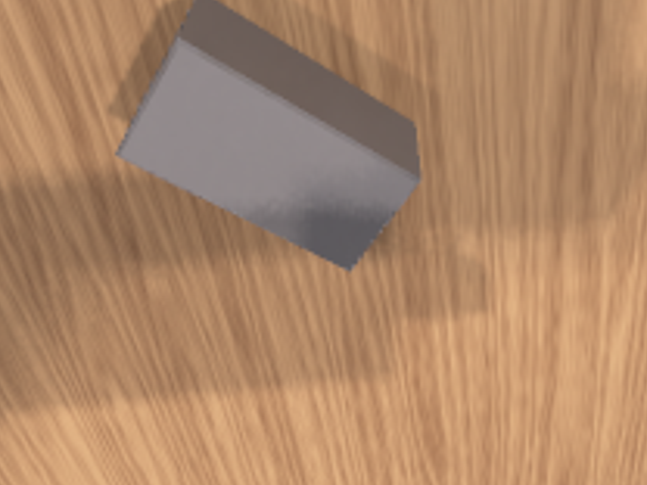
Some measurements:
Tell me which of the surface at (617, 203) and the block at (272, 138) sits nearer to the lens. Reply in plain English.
The block at (272, 138) is closest.
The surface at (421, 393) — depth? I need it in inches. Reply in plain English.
Maybe 8.8 inches.
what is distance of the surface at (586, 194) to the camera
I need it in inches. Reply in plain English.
Its depth is about 7.4 inches.
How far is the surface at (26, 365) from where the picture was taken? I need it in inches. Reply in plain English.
The depth is 8.8 inches.
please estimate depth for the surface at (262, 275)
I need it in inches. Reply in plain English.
8.0 inches, roughly.
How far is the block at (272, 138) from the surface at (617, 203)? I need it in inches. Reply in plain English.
Just about 3.3 inches.
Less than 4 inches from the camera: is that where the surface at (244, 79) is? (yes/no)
No.
